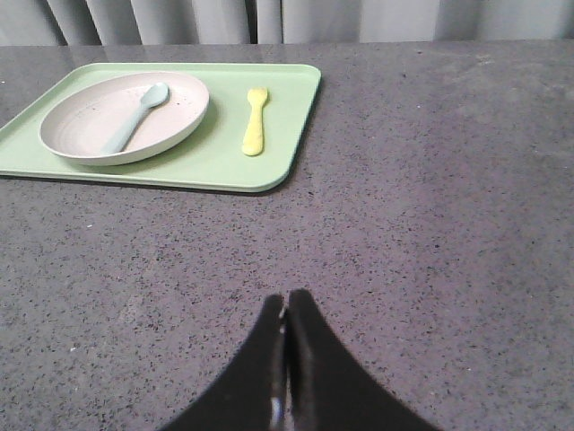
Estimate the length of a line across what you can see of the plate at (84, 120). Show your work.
Physical span ~ 19.1 cm
Opposite edges: (40, 140), (208, 98)
Span in pixels = sqrt((208 - 40)**2 + (140 - 98)**2) = 173 px
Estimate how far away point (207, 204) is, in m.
0.425
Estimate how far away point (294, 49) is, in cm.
68.0
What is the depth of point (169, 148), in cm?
49.9
